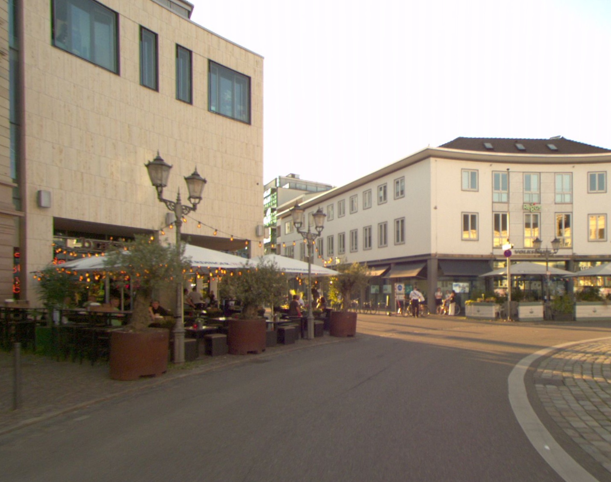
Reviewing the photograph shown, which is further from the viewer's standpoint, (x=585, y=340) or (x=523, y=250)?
(x=523, y=250)

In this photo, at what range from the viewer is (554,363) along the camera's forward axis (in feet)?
25.1

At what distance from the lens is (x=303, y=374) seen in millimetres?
8292

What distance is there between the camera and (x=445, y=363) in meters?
8.49

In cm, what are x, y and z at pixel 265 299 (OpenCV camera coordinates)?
(-91, 151, 1036)

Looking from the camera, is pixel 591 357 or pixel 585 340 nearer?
pixel 591 357

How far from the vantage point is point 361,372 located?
26.3 feet

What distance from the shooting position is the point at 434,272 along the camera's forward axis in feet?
84.4

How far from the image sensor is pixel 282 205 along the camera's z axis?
61.1 meters

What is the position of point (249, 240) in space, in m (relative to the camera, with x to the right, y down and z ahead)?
(-2.59, 0.04, 21.32)

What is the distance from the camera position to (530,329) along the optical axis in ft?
48.6

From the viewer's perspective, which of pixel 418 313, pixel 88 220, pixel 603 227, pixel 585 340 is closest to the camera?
pixel 585 340

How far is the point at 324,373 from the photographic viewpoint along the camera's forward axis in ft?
26.8

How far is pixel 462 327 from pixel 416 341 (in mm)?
5353

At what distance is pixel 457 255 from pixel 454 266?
2.78ft

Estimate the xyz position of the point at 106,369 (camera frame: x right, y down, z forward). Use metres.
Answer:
(-3.54, 2.42, 7.89)

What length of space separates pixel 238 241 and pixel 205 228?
6.20 feet

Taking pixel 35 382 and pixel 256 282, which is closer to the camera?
pixel 35 382

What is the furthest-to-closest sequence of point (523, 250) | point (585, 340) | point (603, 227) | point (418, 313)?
point (603, 227) > point (523, 250) > point (418, 313) > point (585, 340)

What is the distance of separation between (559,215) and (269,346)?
83.4 ft

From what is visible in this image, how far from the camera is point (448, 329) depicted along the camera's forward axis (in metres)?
15.7

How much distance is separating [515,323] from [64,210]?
1984cm

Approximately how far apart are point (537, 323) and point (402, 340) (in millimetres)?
9510
